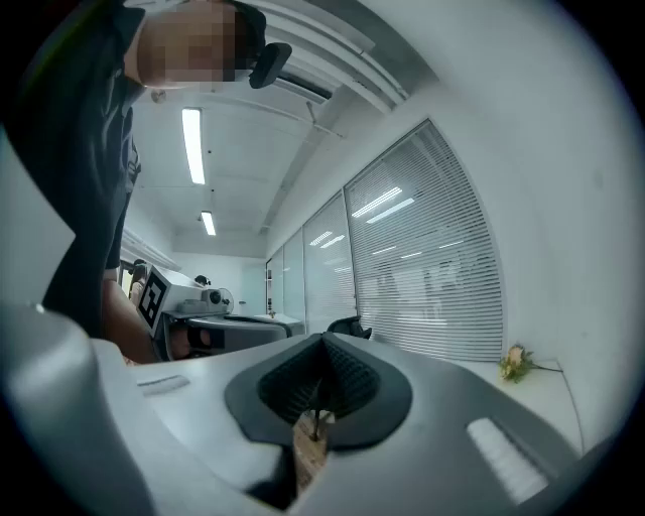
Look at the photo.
(1) At what distance from the camera does the surface at column 385, row 141 appear?
A) 2463 mm
B) 1123 mm
Solution: B) 1123 mm
(2) Could you estimate how far the surface at column 226, row 142 is from the camera?
A) 3458 mm
B) 12465 mm
C) 1821 mm
D) 6565 mm
Solution: C) 1821 mm
(3) What distance separates the surface at column 454, row 197 from the camera?
A) 714 mm
B) 358 mm
Solution: A) 714 mm
